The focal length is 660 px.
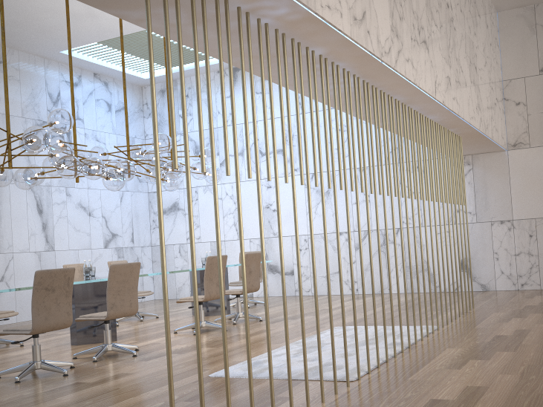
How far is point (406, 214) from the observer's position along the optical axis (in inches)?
260

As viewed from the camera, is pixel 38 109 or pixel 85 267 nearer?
pixel 85 267

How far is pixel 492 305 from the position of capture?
950 cm

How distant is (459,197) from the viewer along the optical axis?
29.4 feet

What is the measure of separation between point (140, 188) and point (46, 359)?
8287mm

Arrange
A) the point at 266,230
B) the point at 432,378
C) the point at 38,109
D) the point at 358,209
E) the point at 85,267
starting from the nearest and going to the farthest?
1. the point at 432,378
2. the point at 358,209
3. the point at 85,267
4. the point at 38,109
5. the point at 266,230

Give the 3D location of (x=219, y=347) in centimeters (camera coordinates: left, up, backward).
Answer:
(57, -158, -714)

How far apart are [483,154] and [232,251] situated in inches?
220

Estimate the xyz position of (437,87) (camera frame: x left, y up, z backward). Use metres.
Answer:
(-1.76, 1.23, -7.03)

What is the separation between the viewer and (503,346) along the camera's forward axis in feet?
19.9

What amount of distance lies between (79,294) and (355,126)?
6.92 metres

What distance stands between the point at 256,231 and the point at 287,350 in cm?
1011

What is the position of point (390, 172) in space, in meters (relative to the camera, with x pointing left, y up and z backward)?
(-1.12, 0.29, -6.19)

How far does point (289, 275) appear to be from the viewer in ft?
44.9

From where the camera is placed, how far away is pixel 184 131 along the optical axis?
10.5 feet

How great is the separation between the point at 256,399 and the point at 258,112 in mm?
10102

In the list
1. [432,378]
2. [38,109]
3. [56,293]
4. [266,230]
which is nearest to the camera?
[432,378]

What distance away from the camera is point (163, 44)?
1289cm

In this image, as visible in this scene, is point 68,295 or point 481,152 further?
point 481,152

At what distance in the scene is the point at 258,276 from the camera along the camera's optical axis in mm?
9735

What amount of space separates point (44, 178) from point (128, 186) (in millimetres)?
6488

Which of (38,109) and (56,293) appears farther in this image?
(38,109)

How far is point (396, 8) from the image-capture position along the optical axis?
582 cm
